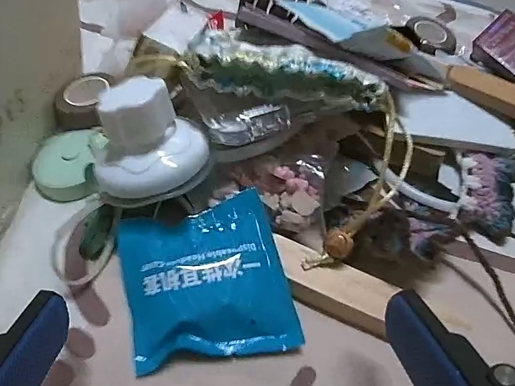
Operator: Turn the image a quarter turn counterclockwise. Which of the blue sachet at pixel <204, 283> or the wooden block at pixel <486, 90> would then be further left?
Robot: The wooden block
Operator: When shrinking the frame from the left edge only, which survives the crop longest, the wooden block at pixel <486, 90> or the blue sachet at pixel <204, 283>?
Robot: The wooden block
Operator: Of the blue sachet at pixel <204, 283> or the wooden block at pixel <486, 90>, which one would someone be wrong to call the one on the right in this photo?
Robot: The blue sachet
